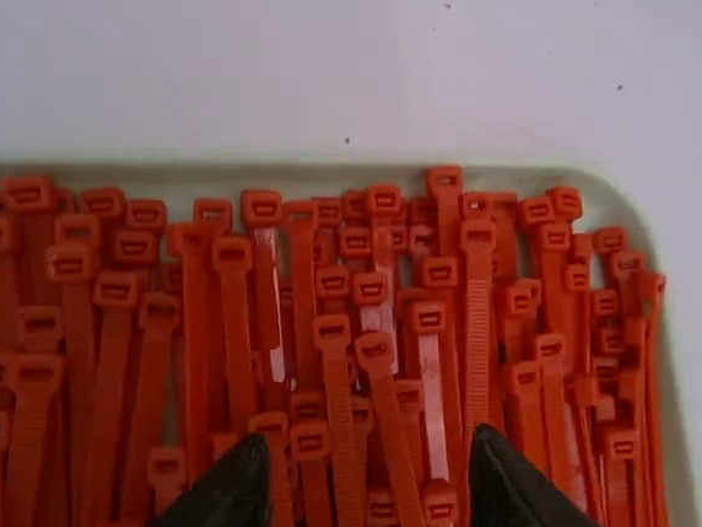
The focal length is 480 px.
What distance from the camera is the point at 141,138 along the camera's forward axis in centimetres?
13.2

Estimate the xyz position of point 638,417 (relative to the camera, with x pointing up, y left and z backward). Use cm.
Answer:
(-4.4, -8.2, -13.1)

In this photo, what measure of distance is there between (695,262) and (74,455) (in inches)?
7.89

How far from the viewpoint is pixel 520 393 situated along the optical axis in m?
0.122

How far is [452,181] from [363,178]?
25 mm

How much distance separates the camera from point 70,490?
0.106 meters

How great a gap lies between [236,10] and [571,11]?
4.76 inches

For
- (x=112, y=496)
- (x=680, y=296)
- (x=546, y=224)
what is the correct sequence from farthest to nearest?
1. (x=680, y=296)
2. (x=546, y=224)
3. (x=112, y=496)

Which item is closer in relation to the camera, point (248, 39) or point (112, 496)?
point (112, 496)

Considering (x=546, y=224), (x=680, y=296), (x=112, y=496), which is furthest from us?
(x=680, y=296)

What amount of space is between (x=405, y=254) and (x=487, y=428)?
2.34 inches

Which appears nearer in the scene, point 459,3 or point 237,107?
point 237,107

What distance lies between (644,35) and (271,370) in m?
0.187

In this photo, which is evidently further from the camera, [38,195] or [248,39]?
[248,39]

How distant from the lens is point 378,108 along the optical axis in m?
0.150

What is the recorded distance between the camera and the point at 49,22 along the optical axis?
132 mm

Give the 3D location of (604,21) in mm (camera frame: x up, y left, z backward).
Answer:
(91, -96, -179)

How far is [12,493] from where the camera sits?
10.0cm

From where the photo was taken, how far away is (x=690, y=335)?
161 millimetres

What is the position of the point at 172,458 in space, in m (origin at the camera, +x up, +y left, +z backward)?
(-0.044, 0.040, -0.107)

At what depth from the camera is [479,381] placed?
0.405 feet

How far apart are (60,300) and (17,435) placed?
0.097ft

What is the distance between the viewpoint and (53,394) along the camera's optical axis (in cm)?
10.4
